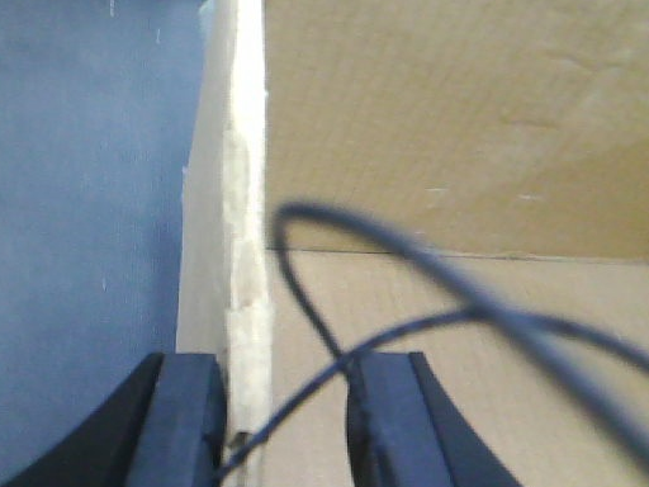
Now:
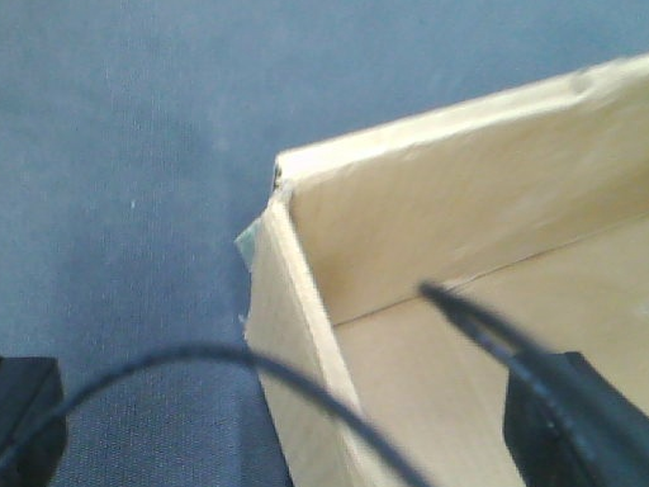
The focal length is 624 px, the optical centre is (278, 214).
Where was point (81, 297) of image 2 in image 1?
[56, 360]
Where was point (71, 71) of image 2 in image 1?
[55, 176]
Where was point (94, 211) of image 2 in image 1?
[69, 289]
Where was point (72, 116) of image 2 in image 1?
[54, 211]
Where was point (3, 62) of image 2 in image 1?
out of view
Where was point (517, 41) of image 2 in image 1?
hidden
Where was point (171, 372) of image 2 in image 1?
hidden
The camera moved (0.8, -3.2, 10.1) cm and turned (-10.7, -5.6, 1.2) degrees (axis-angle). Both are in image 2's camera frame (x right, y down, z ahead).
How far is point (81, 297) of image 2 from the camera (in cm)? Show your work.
In image 1: (56, 360)
Lens distortion: small
Without the rotation = (56, 360) rotated by (10.7, 5.6, -1.2) degrees = (129, 242)
Parallax in y = 242 − 297 = -55 px
Pixels from centre = 242 − 214 = 28 px
Depth = (focal length × move down − pixels from centre × move ahead) / parallax = (624 × (-3.2) − 28 × 10.1) / (-55) = (-1996.8 − 282.8) / (-55) = -2279.6 / (-55) = 41.4 cm
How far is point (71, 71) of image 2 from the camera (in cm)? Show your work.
In image 1: (55, 176)
Lens distortion: small
Without the rotation = (55, 176) rotated by (10.7, 5.6, -1.2) degrees = (115, 63)
Parallax in x = 115 − 71 = 44 px
Pixels from centre = 115 − 278 = -163 px
Depth = (focal length × move right − pixels from centre × move ahead) / parallax = (624 × 0.8 − (-163) × 10.1) / 44 = (499.2 − (-1646.3)) / 44 = 2145.5 / 44 = 48.8 cm
